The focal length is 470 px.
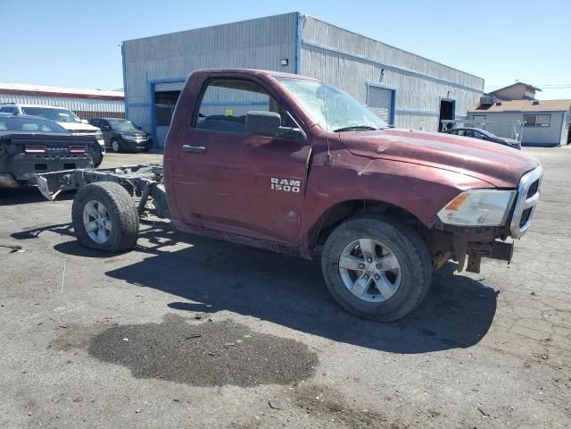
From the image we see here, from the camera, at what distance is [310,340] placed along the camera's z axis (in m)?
3.60

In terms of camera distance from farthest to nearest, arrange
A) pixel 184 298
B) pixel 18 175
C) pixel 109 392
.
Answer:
pixel 18 175 → pixel 184 298 → pixel 109 392

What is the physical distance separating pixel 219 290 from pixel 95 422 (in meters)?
2.08

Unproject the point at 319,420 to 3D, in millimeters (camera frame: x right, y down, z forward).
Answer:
(193, 1155, 2643)

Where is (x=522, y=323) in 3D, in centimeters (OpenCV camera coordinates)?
(200, 92, 398)

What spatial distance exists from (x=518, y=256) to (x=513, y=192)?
286 centimetres

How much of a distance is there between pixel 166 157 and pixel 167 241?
168 centimetres

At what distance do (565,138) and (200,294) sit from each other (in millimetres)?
49808

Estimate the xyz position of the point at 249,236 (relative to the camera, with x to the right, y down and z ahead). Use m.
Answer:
(-0.35, 0.21, 4.57)

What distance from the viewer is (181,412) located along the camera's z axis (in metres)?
2.68

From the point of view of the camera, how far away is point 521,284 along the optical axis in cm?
492

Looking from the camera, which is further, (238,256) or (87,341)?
(238,256)

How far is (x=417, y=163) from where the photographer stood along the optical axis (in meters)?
3.69

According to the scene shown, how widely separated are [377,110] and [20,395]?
25.8m

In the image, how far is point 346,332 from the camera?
3734mm

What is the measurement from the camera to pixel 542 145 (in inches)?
1698

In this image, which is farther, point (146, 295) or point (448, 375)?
point (146, 295)

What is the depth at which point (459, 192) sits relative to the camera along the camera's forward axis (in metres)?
3.43

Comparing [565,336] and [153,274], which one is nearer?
[565,336]

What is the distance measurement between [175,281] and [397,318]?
7.43ft

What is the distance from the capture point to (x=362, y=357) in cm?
336

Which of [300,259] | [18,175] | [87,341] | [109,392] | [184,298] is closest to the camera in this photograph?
[109,392]

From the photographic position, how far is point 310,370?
316cm
